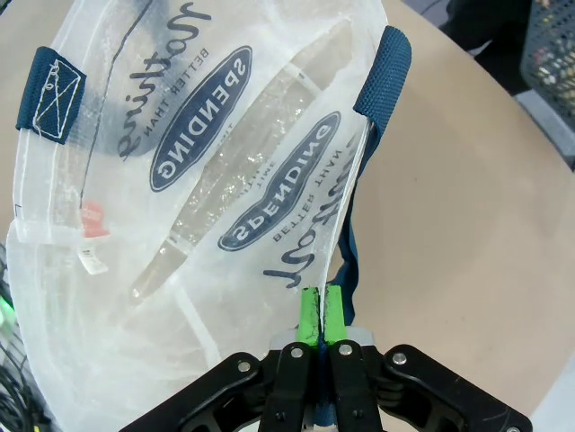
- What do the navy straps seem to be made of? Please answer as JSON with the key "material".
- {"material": "woven fabric webbing"}
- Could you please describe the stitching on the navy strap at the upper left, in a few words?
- White box with an X
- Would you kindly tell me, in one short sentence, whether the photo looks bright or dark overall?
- The photo looks bright overall.
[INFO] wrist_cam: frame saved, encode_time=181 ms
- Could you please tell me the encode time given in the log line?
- The encode time is 181 ms.
- depth from camera for the navy handle seen at (x=382, y=73)
[cm]
- 10.9 cm
